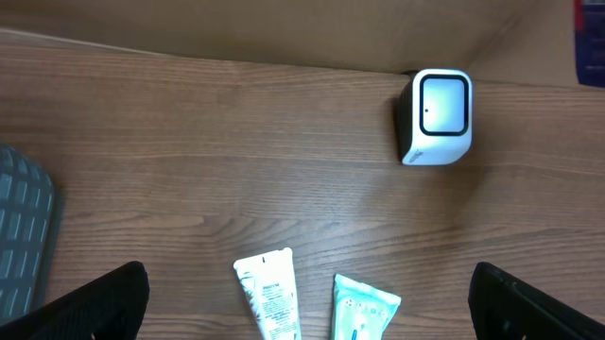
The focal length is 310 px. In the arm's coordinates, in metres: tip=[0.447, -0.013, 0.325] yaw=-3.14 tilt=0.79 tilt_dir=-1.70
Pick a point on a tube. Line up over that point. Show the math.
Tube: pixel (266, 269)
Going straight down, the gripper lands at: (270, 275)
Gap right in the image ≈ -0.006 m
Gap up in the image ≈ 0.007 m
Image right, in the arm's axes = (cos(yaw), sin(yaw)) = (cos(-3.14), sin(-3.14)) = (-1.000, -0.002)
Image up, in the arm's axes = (-sin(yaw), cos(yaw)) = (0.002, -1.000)
Move = gap right * image right + gap up * image up = -0.006 * (-1.000, -0.002) + 0.007 * (0.002, -1.000) = (0.006, -0.007) m
Target = tip + move = (0.447, -0.013) + (0.006, -0.007) = (0.453, -0.020) m
Length of the move = sqrt(0.006^2 + (-0.007)^2) = 0.009 m
Lined up already (within 0.02 m)? 0.009 < 0.02, so yes
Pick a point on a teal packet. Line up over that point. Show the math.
Teal packet: pixel (366, 306)
Going straight down, the gripper lands at: (270, 275)
Gap right in the image ≈ 0.122 m
Gap up in the image ≈ -0.037 m
Image right, in the arm's axes = (cos(yaw), sin(yaw)) = (cos(-3.14), sin(-3.14)) = (-1.000, -0.002)
Image up, in the arm's axes = (-sin(yaw), cos(yaw)) = (0.002, -1.000)
Move = gap right * image right + gap up * image up = 0.122 * (-1.000, -0.002) + (-0.037) * (0.002, -1.000) = (-0.122, 0.037) m
Target = tip + move = (0.447, -0.013) + (-0.122, 0.037) = (0.325, 0.024) m
Length of the move = sqrt((-0.122)^2 + 0.037^2) = 0.127 m
Lined up already (within 0.02 m)? 0.127 >= 0.02, so no
